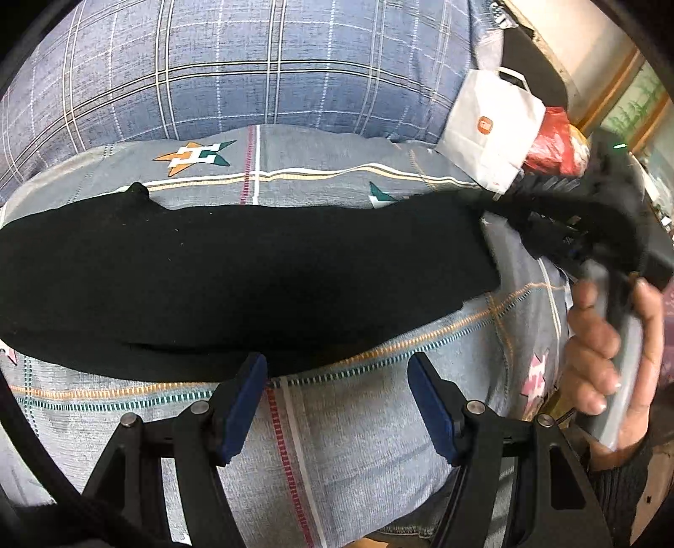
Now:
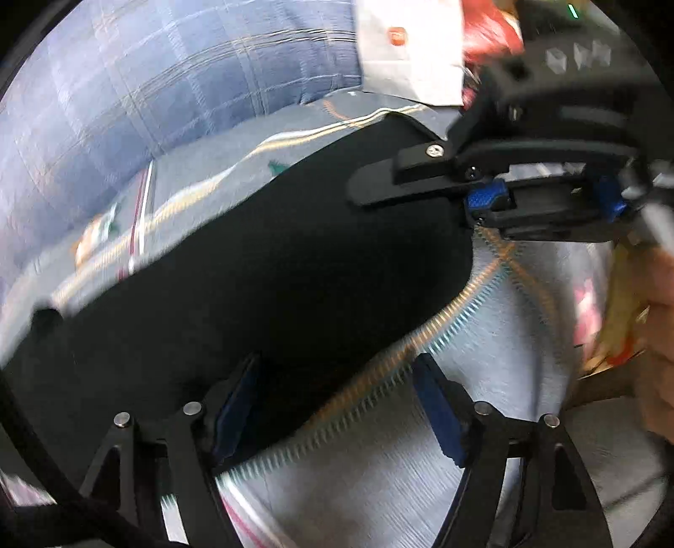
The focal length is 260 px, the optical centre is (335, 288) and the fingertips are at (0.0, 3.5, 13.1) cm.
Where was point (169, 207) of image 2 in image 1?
[285, 174]
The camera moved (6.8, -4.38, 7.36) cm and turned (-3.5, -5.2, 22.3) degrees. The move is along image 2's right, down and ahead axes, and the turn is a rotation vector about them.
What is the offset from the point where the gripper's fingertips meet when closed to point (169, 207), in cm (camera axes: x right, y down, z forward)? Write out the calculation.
Match in image 1: (285, 174)
Lens distortion: too large to triangulate
Estimated depth ≈ 18.4 cm
Right of the camera ≈ -14.4 cm
Down from the camera ≈ -7.1 cm
From the fingertips = (right, down, depth) − fingertips = (-14.4, -7.1, 18.4) − (0.0, 3.5, 13.1) = (-14.4, -10.6, 5.3) cm
Between the fingers? no
